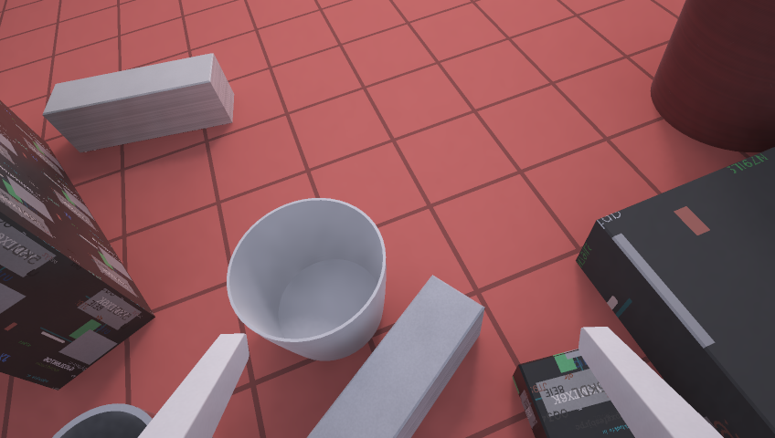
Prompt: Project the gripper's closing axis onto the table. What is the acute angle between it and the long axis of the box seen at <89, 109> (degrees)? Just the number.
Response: 8

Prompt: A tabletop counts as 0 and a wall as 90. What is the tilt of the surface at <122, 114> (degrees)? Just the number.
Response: 90

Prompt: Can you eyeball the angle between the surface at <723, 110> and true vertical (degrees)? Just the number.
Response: 3

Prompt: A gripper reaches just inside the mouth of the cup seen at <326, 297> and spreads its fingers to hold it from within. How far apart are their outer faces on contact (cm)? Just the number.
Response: 6

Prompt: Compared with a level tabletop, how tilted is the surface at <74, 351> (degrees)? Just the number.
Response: 90

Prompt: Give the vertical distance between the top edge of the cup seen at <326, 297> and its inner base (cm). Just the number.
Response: 4

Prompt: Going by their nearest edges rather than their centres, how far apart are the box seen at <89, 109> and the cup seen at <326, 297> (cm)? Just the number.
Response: 12

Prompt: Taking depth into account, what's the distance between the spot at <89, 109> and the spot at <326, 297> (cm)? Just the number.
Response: 20

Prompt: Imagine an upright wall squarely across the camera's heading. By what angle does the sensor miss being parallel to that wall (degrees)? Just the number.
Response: 55

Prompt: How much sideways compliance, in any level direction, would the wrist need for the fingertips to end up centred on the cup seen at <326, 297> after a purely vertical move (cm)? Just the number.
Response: 6

